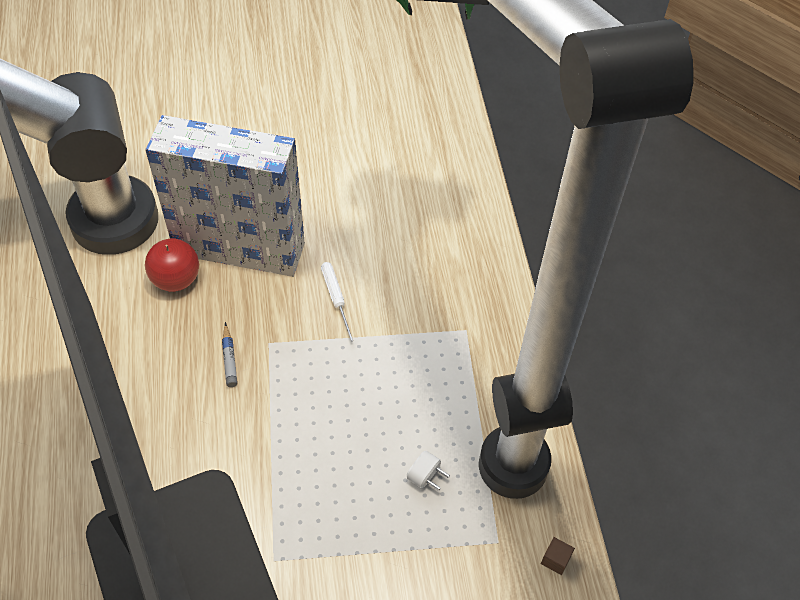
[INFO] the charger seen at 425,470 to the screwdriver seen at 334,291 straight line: 0.27 metres
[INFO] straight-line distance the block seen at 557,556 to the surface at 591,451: 1.00 metres
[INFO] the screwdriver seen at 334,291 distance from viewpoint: 1.28 metres
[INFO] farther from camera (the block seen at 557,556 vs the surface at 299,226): the surface at 299,226
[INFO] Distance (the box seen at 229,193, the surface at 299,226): 0.13 metres
